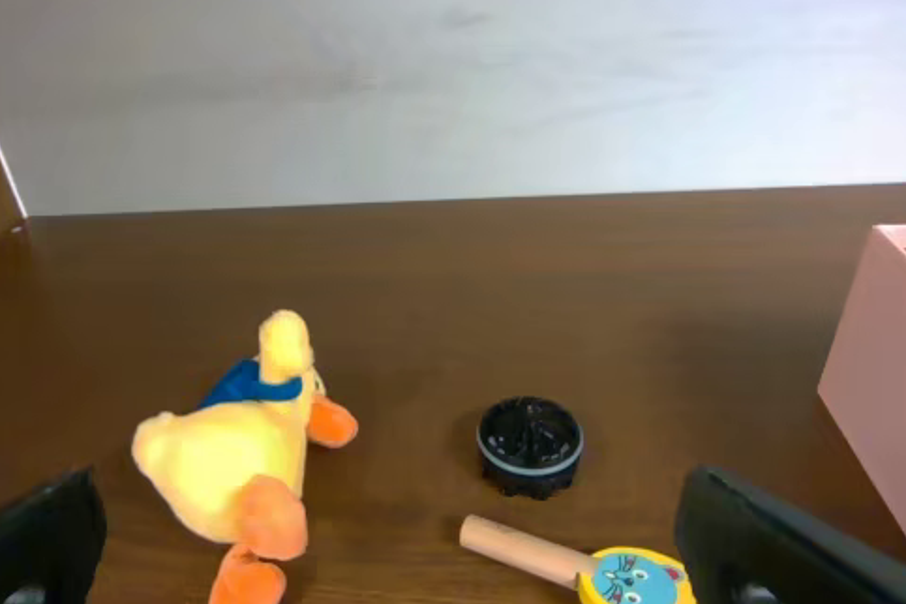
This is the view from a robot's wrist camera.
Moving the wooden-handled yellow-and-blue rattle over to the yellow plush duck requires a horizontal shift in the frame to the left.
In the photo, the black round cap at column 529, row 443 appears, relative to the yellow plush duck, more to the right.
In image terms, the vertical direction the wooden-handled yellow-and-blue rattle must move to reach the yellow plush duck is up.
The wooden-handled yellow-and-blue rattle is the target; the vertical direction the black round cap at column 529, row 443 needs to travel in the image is down.
